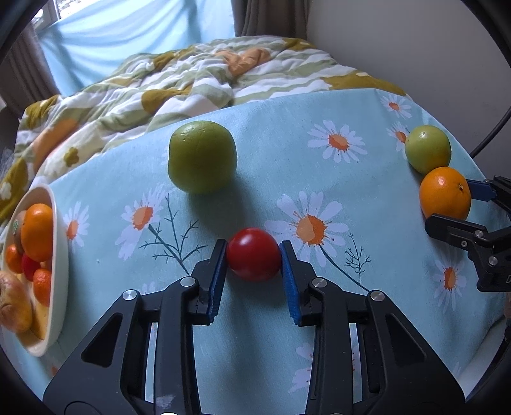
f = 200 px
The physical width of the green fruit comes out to 0.047 meters.
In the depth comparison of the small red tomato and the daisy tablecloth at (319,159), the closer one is the small red tomato.
